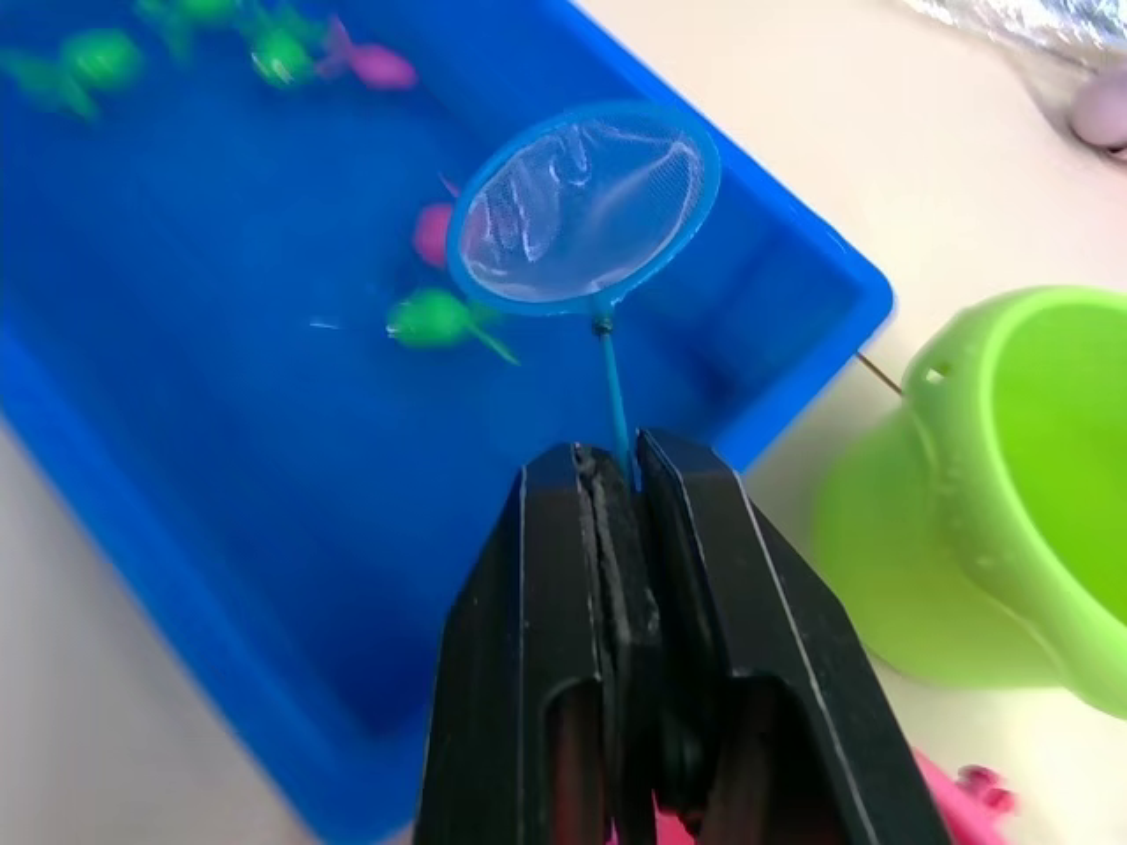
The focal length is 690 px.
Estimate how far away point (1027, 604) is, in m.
0.138
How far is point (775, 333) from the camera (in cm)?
21.6
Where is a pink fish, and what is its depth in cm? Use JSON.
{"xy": [381, 69], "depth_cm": 25.7}
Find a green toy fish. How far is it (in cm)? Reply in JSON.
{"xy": [99, 60], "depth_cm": 22.7}
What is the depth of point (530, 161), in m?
0.189
